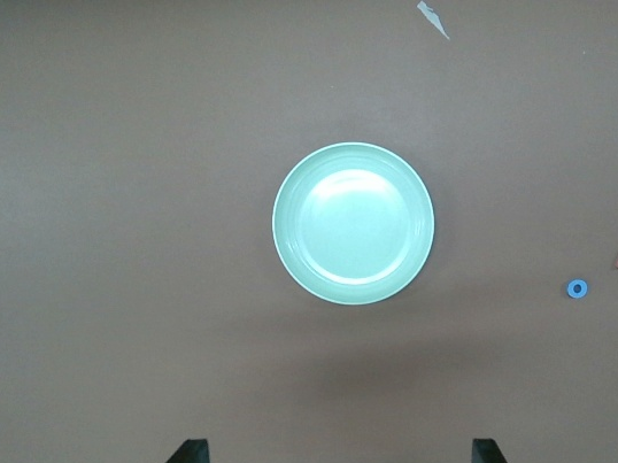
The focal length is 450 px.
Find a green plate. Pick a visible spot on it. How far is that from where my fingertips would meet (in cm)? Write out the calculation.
Where the fingertips would meet: pixel (342, 449), depth ≈ 16.4 cm
Green plate: pixel (352, 217), depth ≈ 56.0 cm
Forward = object depth − fingertip depth = 56.0 − 16.4 = 39.6 cm
Right of the fingertips ≈ -1.2 cm
Down from the fingertips ≈ -14.1 cm
Straight-line distance = √(forward² + right² + down²) = √(39.6² + (-1.2)² + (-14.1)²) = 42.1 cm
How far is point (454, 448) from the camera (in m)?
0.614
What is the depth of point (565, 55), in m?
0.528
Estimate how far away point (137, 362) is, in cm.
60.4
